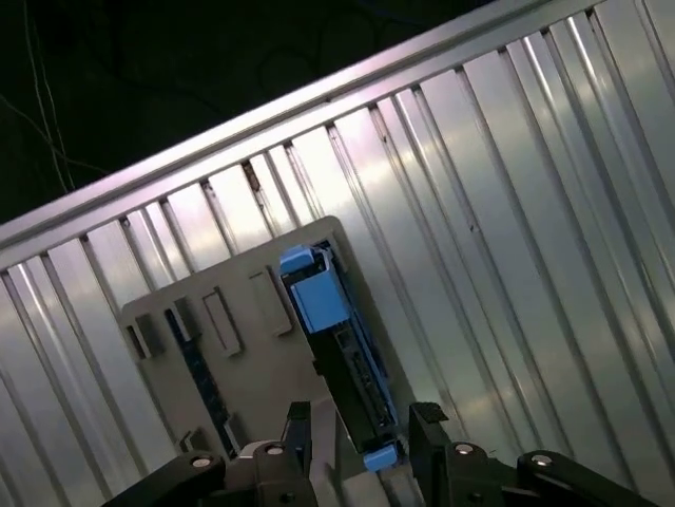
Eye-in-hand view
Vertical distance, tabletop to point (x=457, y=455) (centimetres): 25.2
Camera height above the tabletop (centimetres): 36.2
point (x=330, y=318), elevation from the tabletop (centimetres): 16.0
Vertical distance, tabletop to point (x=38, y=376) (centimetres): 0.0
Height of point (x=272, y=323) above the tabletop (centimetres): 1.8
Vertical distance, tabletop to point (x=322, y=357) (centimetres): 15.5
